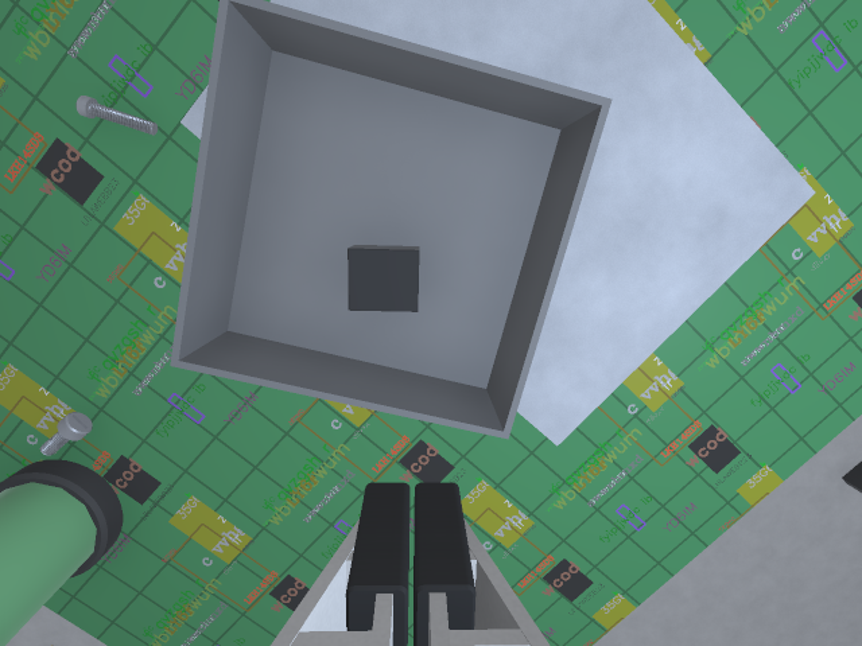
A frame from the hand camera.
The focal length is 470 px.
Distance from the claw tips to the bolt near 68,429 is estimated at 0.339 metres.
Distance from the claw tips to the bin near 377,172 is estimated at 0.254 metres.
Distance from the claw tips to the surface at 406,108 is estimated at 0.270 metres.
Distance from the claw tips to the bolt near 113,115 is estimated at 0.323 metres.
Distance from the claw tips to the block near 383,277 is estimated at 0.202 metres.
Distance from the claw tips to the surface at 410,264 is estimated at 0.202 metres.
In the photo, the surface at 142,323 is found to the left of the gripper.
